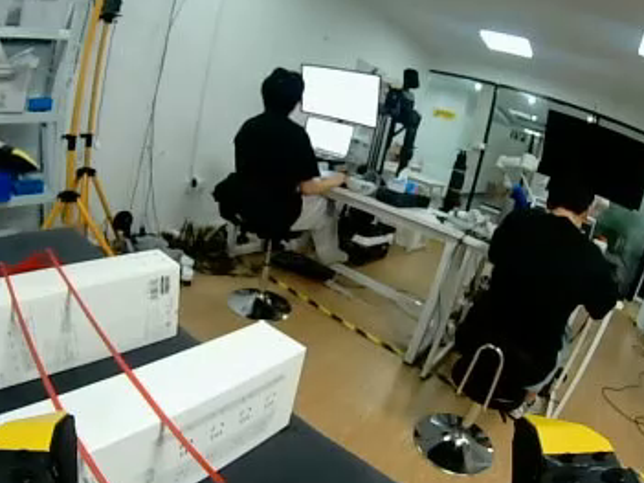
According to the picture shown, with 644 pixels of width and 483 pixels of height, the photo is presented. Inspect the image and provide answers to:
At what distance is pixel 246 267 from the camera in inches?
105.75

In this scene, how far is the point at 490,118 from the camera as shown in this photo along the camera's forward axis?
536.3 cm

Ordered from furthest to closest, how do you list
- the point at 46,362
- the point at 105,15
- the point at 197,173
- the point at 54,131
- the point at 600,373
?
the point at 197,173
the point at 600,373
the point at 54,131
the point at 105,15
the point at 46,362

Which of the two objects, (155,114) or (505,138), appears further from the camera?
(505,138)

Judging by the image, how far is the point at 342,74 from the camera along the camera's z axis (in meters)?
2.371

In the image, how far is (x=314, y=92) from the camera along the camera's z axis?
2.545 m

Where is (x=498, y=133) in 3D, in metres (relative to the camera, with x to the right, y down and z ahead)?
(2.737, -1.676, 5.397)

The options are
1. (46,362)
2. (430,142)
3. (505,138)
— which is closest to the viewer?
(46,362)

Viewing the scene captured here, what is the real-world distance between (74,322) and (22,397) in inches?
4.41

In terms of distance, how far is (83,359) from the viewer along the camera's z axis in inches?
15.38

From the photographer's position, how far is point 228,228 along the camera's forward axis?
9.740 feet

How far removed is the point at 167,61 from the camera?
2.425 metres

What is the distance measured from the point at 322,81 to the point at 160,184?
141.5cm

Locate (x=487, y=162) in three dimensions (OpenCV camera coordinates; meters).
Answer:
(2.594, -1.240, 5.601)

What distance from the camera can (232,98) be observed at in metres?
3.024

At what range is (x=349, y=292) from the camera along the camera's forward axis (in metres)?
2.695

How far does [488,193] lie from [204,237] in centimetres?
455.1

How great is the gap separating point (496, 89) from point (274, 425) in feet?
20.217

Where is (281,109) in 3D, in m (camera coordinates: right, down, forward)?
(-0.191, -0.646, 1.809)

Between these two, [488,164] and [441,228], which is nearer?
[441,228]

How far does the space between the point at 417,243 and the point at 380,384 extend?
8.481 feet

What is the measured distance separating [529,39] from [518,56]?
0.721 metres

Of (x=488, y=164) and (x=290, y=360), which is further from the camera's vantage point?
(x=488, y=164)
